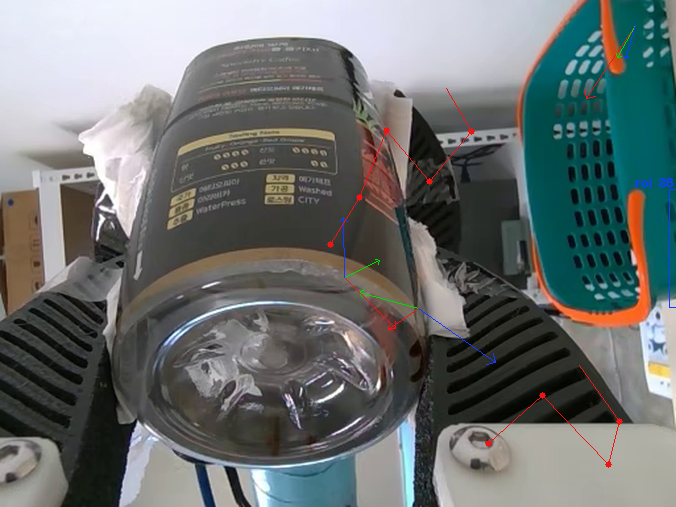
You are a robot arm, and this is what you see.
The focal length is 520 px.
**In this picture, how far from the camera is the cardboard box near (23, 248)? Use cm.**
127.2cm.

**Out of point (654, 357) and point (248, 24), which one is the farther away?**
Point (654, 357).

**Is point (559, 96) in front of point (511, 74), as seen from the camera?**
Yep.

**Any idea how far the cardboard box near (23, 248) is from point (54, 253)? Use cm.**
10.8cm.

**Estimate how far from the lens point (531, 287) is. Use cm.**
123.2cm.

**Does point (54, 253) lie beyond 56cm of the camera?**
Yep.

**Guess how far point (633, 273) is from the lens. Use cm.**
71.5cm.

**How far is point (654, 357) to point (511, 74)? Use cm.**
65.3cm.

